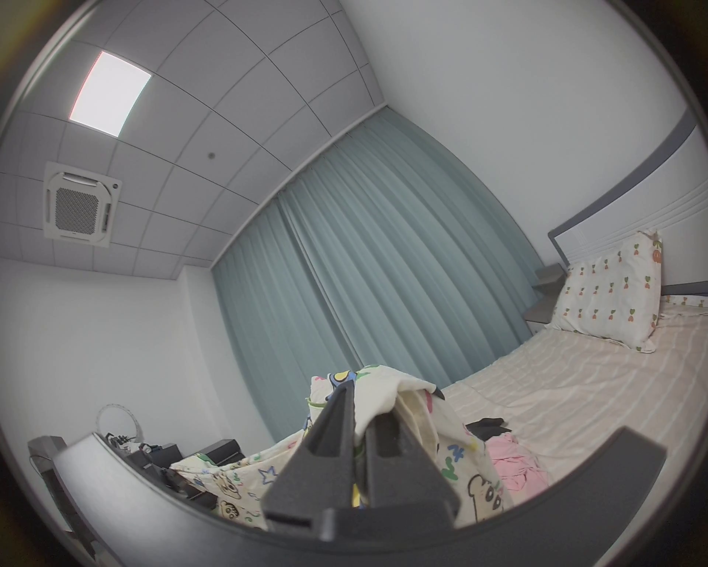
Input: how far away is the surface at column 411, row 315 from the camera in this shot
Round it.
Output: Approximately 1.4 m
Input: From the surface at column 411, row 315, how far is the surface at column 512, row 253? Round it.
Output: Approximately 0.9 m
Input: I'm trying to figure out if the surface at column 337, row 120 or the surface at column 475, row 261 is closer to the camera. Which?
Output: The surface at column 475, row 261
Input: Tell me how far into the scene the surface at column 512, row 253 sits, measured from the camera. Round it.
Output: Approximately 1.2 m
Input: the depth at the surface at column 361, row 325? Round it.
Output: Approximately 1.6 m
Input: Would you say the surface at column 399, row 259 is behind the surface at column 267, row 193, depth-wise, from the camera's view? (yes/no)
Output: No
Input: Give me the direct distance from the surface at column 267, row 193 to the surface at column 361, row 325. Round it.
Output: Approximately 1.9 m
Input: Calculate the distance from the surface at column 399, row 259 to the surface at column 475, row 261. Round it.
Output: Approximately 0.6 m
